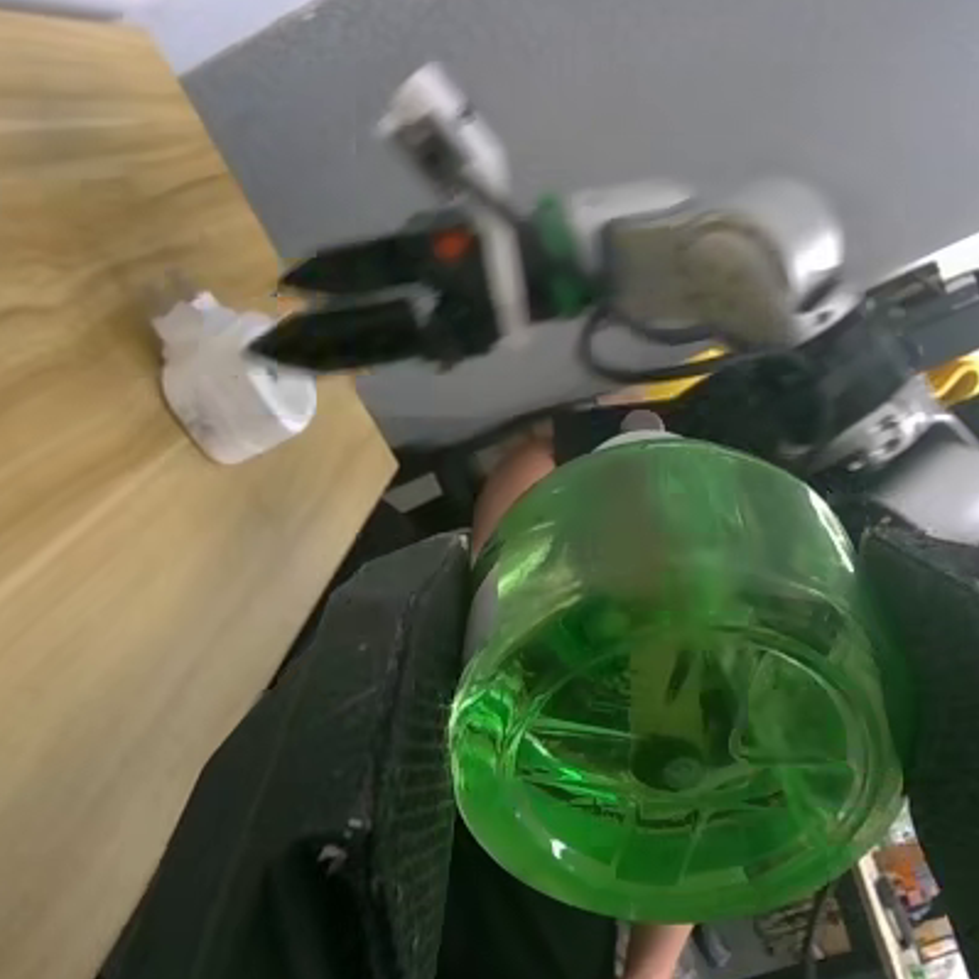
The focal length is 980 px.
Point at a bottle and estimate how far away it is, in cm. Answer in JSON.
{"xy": [671, 739], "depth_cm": 8.6}
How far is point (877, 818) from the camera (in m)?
0.085
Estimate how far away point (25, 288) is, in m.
0.375
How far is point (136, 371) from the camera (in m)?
0.419
